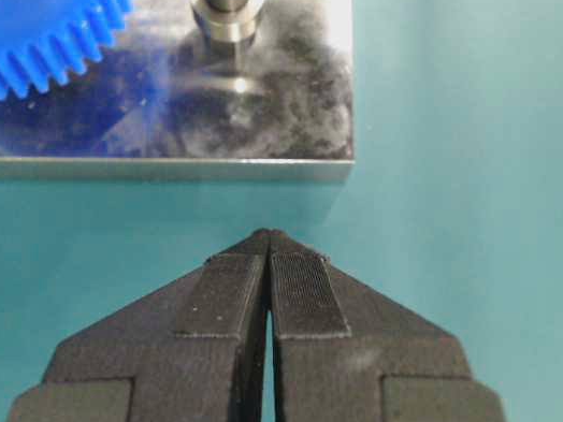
What distance is there between the spot at pixel column 246, row 171 and the plate @ column 276, row 110 (mm)? Don't use digits.
Answer: twenty-four millimetres
Would the spot at pixel column 400, row 300 be farther from the viewpoint than the spot at pixel column 71, row 346? Reply YES or NO.
Answer: YES
Of the two, the spot at pixel column 170, row 139 and the spot at pixel column 397, row 376, which one is farther back?
Answer: the spot at pixel column 170, row 139
If I'm looking through this camera, how far away is the plate @ column 276, row 110 (mm)? Don't use digits.
Answer: two hundred forty-five millimetres
For this image, determine the depth of the spot at pixel column 246, row 171. Report lengths in mm. Don't use digits.
Answer: two hundred forty-eight millimetres
Compute the depth of the spot at pixel column 355, row 77 in camera coordinates. Report lengths in mm. Don't use digits.
Answer: two hundred seventy-three millimetres
Tell me if the spot at pixel column 386, row 107 is nearer to the camera than 600 millimetres. Reply YES or NO.
Answer: YES
